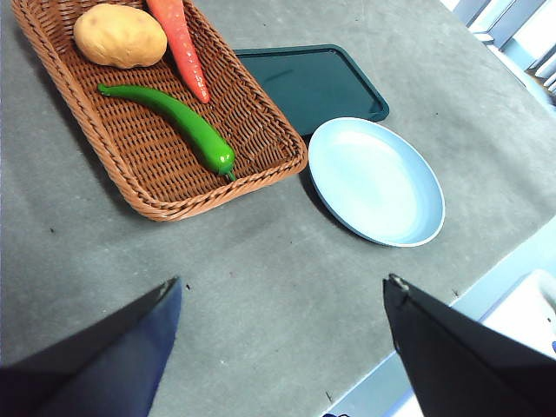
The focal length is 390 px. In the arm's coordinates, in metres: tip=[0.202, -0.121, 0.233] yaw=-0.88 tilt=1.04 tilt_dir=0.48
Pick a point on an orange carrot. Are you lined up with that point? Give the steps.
Orange carrot: pixel (180, 43)
Going straight down, the gripper lands at: (184, 413)
Offset right in the picture ≈ -0.068 m
Offset up in the picture ≈ 0.360 m
Picture right, in the arm's axes = (cos(yaw), sin(yaw)) = (cos(-0.88), sin(-0.88)) = (0.637, -0.771)
Picture up, in the arm's axes = (-sin(yaw), cos(yaw)) = (0.771, 0.637)
Move = offset right * picture right + offset up * picture up = -0.068 * (0.637, -0.771) + 0.360 * (0.771, 0.637) = (0.234, 0.282) m
Goal = tip + move = (0.202, -0.121) + (0.234, 0.282) = (0.436, 0.161) m
Length of the move = sqrt(0.234^2 + 0.282^2) = 0.366 m
Lined up (within 0.02 m)? 0.366 >= 0.02, so no
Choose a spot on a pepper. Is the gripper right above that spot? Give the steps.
Pepper: pixel (178, 121)
Going straight down, the gripper lands at: (184, 413)
Offset right in the picture ≈ -0.052 m
Offset up in the picture ≈ 0.260 m
Picture right, in the arm's axes = (cos(yaw), sin(yaw)) = (cos(-0.88), sin(-0.88)) = (0.637, -0.771)
Picture up, in the arm's axes = (-sin(yaw), cos(yaw)) = (0.771, 0.637)
Move = offset right * picture right + offset up * picture up = -0.052 * (0.637, -0.771) + 0.260 * (0.771, 0.637) = (0.167, 0.206) m
Goal = tip + move = (0.202, -0.121) + (0.167, 0.206) = (0.369, 0.085) m
Length of the move = sqrt(0.167^2 + 0.206^2) = 0.265 m
Lined up (within 0.02 m)? 0.265 >= 0.02, so no
